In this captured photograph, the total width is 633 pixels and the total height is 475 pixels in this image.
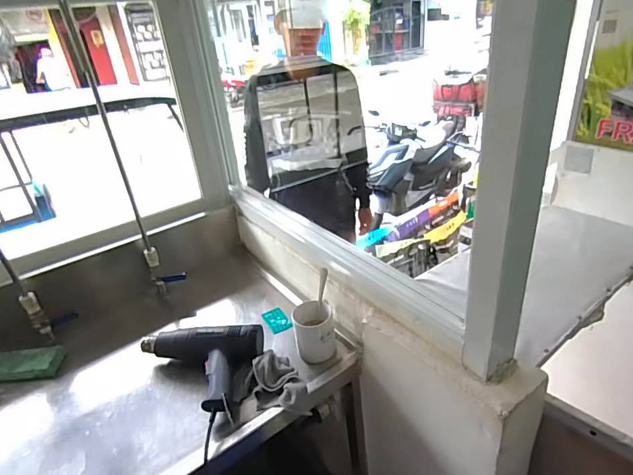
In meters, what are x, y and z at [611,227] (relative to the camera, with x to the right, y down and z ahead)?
(0.786, -0.026, 1.057)

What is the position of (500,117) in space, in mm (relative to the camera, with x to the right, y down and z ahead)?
(204, -133, 444)

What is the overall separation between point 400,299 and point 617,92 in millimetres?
816

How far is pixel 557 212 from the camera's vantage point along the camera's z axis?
1164 mm

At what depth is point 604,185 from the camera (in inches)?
42.10

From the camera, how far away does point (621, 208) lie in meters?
1.05

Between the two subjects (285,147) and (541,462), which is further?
(285,147)

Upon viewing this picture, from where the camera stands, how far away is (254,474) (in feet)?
3.92

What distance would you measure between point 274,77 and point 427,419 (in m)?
1.16

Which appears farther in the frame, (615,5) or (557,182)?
(557,182)

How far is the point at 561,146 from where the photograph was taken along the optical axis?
1.13m

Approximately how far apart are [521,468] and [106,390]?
31.24 inches

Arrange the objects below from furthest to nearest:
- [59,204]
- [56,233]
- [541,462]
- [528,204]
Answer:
[59,204], [56,233], [541,462], [528,204]

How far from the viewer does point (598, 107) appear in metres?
1.04

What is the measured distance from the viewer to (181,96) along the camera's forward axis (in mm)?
1039

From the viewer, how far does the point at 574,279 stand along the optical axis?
0.90 m

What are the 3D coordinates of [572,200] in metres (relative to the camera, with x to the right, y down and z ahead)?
(0.743, -0.107, 1.156)

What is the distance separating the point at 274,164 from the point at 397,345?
0.98 metres

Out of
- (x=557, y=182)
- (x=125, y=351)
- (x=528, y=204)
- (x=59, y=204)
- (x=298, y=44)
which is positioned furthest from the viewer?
(x=59, y=204)

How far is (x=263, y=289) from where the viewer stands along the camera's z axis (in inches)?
42.25

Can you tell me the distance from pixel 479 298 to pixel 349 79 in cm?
113.1

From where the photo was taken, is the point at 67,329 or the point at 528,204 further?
the point at 67,329

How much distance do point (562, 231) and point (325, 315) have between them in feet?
2.34
